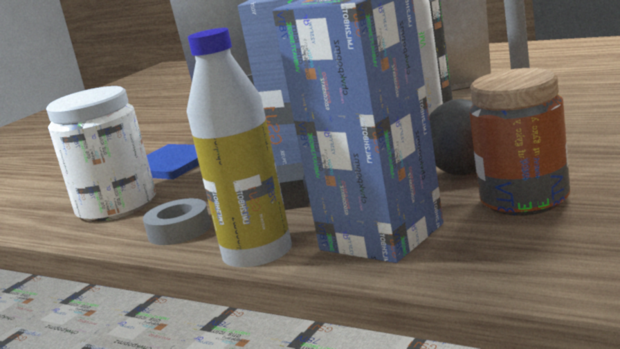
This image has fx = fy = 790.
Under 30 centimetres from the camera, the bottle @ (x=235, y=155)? No
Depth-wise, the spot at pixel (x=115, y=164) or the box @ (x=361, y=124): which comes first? The box @ (x=361, y=124)
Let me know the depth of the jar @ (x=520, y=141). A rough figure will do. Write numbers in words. Fifty-eight centimetres
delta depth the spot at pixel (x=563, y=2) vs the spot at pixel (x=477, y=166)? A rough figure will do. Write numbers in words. One hundred ninety-two centimetres
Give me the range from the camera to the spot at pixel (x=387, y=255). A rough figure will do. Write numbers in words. Fifty-seven centimetres
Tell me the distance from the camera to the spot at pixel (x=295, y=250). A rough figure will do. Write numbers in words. Sixty-two centimetres
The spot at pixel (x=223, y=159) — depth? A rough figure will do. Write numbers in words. Fifty-eight centimetres
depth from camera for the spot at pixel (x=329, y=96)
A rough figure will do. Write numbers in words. Fifty-five centimetres
